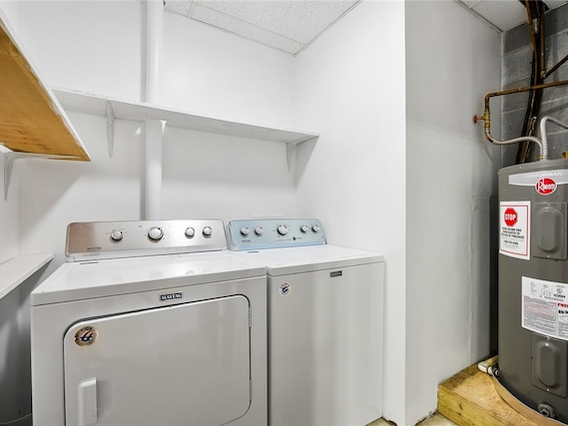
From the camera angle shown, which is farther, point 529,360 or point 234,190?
point 234,190

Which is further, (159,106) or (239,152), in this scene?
(239,152)

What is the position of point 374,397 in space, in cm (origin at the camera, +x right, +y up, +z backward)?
(47, -94, -144)

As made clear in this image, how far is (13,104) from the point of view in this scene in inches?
31.2

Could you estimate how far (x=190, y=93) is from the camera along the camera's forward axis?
1895 mm

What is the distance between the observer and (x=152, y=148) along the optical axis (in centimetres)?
167

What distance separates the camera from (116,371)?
947 millimetres

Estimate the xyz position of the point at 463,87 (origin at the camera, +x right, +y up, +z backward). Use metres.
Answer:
(1.06, 0.74, -1.64)

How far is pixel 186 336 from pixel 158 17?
1738mm

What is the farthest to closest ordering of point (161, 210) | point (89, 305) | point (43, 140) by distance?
point (161, 210)
point (43, 140)
point (89, 305)

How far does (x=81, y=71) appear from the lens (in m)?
1.60

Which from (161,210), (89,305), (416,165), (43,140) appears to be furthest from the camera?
(161,210)

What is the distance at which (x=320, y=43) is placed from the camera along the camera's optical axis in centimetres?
199

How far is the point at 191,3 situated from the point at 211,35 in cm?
23

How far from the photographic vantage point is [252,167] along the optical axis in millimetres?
2099

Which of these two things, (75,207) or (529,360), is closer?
(529,360)

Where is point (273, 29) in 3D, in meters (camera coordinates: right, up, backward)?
(-0.07, 1.26, -1.96)

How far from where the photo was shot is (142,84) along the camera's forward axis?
176 cm

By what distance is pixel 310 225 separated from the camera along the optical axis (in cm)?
192

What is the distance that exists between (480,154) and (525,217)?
1.93ft

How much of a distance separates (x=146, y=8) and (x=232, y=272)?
1.71m

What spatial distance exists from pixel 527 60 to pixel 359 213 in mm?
1508

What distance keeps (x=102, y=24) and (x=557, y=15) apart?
2.67 m
